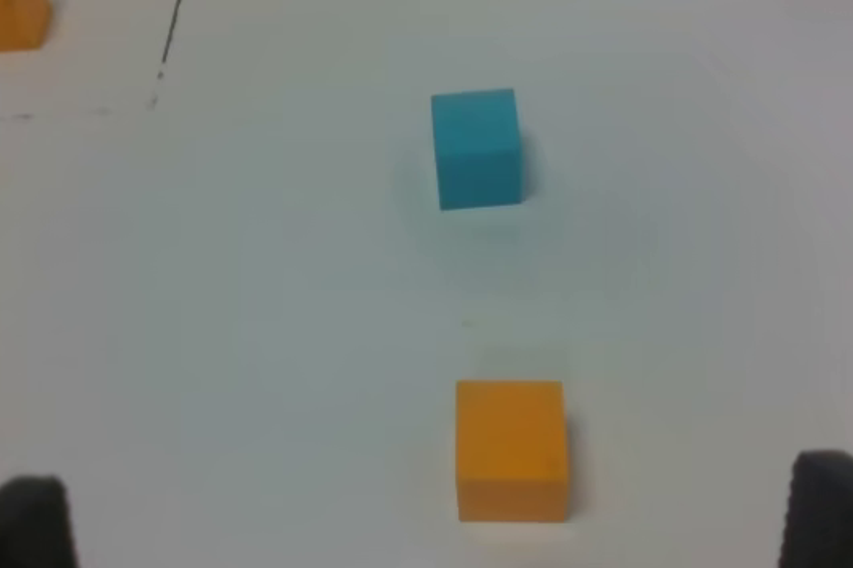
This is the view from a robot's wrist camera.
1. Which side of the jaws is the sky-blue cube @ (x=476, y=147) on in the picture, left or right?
Right.
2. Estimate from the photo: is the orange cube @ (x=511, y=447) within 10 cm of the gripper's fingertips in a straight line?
No.
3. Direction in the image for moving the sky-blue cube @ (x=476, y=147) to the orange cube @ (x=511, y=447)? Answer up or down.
Down.
